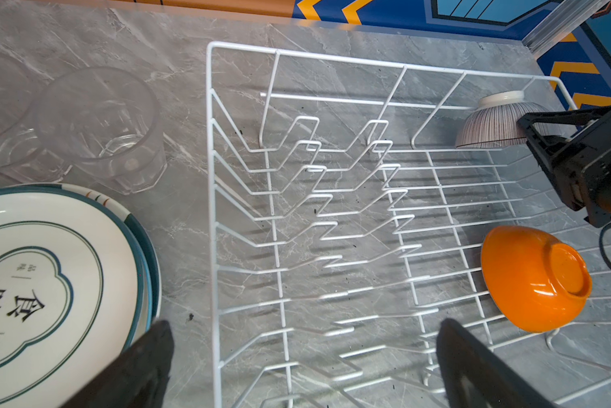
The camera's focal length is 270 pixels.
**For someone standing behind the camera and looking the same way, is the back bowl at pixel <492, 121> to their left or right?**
Right.

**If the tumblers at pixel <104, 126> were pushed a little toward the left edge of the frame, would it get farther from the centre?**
Yes.

